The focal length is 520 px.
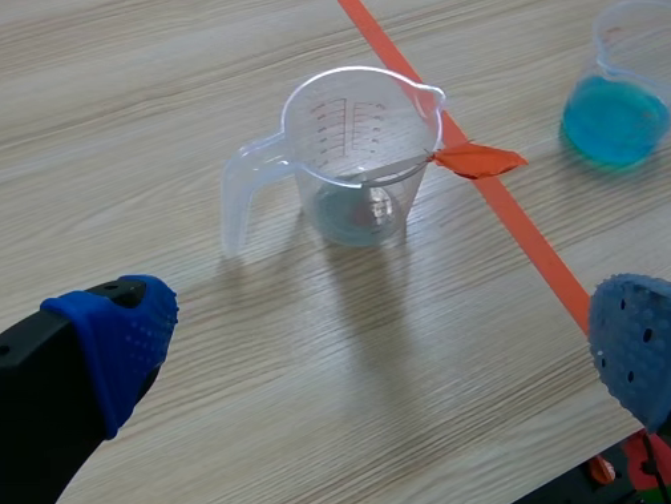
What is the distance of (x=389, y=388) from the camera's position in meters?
0.32

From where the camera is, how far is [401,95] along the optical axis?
33.1cm

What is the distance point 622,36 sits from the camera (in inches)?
15.52

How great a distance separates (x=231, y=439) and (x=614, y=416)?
23.5 cm

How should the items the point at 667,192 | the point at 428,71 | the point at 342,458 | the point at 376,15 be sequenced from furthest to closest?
1. the point at 376,15
2. the point at 428,71
3. the point at 667,192
4. the point at 342,458

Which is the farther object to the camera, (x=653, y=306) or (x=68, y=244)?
(x=68, y=244)

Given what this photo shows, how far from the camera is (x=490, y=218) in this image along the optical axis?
15.22 inches

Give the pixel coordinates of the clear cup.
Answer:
[358, 161]

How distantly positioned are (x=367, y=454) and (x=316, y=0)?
1.386ft

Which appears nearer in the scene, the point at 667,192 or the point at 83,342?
the point at 83,342

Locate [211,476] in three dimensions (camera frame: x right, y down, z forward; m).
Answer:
(-0.072, 0.131, 0.297)

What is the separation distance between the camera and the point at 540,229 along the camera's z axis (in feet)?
1.25

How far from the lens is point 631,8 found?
0.38m

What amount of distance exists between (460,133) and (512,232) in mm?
99

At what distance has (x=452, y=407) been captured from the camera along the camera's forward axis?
0.32 meters

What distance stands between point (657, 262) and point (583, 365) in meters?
0.10

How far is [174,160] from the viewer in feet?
1.36

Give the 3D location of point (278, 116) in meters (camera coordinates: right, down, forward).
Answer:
(-0.047, -0.112, 0.437)
